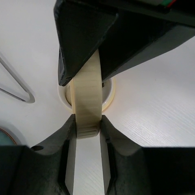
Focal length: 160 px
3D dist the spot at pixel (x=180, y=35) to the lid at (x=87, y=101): 7 centimeters
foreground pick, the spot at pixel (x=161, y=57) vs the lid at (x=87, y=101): The lid at (x=87, y=101)
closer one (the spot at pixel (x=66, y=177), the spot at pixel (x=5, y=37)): The spot at pixel (x=66, y=177)
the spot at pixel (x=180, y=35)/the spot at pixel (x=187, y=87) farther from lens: The spot at pixel (x=187, y=87)
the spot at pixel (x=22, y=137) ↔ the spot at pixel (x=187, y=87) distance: 38 centimeters
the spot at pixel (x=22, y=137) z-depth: 35 centimeters
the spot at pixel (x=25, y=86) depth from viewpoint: 38 centimeters
